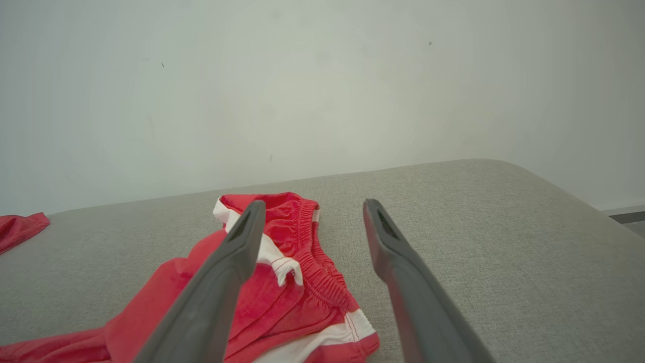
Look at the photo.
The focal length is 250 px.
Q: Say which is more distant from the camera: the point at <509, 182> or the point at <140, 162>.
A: The point at <140, 162> is farther.
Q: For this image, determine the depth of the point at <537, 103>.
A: I'd estimate 54.4 cm.
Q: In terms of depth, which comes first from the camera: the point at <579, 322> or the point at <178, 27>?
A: the point at <579, 322>
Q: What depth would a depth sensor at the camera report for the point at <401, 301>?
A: Estimated at 7.4 cm.
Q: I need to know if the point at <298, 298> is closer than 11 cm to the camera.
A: No
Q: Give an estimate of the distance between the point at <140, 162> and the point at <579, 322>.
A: Approximately 84.7 cm.
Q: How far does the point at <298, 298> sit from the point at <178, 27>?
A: That's roughly 61.4 cm.
